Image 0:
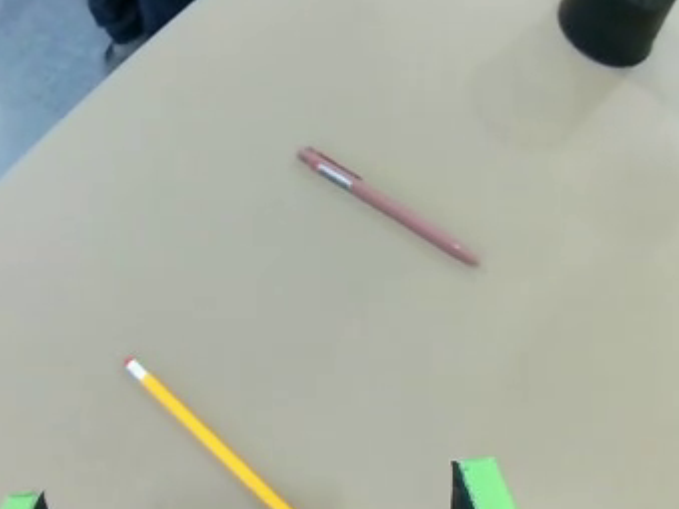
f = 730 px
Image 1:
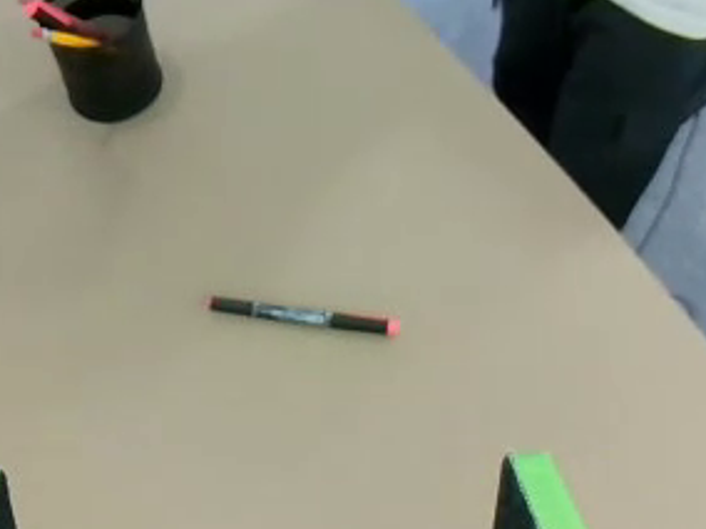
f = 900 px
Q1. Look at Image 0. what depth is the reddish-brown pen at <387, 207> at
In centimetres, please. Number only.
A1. 48.3

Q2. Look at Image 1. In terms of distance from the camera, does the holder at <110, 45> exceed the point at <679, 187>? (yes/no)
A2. no

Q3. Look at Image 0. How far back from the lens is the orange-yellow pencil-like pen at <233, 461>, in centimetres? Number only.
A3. 42.1

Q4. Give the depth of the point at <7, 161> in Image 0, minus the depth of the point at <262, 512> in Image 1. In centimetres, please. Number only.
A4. 95.7

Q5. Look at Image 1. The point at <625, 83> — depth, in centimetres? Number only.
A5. 96.7

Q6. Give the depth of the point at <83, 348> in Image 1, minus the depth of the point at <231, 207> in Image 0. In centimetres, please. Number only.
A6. 13.6

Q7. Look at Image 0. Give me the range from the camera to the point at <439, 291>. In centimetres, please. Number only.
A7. 46.7

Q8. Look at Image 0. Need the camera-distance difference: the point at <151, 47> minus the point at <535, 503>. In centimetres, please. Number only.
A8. 11.2

